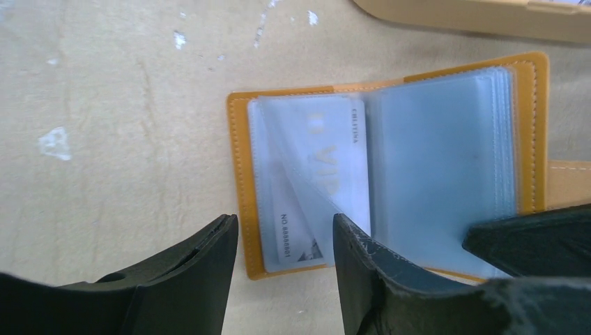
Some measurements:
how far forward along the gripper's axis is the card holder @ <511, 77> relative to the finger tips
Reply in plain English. 2.3 centimeters forward.
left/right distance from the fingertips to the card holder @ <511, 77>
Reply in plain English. Just about 9.0 centimeters right.
